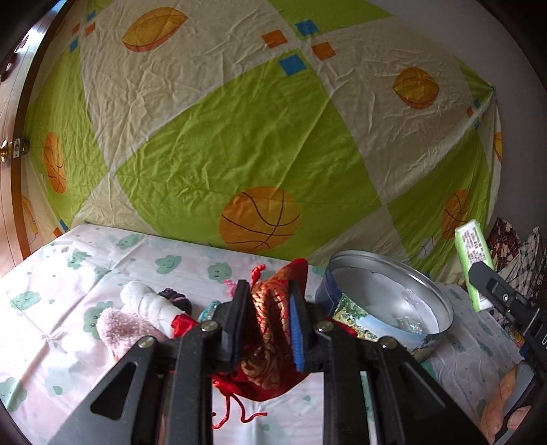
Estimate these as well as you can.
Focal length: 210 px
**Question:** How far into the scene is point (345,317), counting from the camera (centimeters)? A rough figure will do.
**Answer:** 24

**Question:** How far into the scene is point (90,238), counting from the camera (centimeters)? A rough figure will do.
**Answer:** 34

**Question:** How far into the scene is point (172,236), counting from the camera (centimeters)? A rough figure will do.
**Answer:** 41

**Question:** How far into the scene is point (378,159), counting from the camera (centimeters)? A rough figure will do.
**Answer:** 35

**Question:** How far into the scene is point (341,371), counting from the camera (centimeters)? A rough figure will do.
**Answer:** 5

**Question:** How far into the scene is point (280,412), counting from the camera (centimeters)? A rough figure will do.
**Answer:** 15

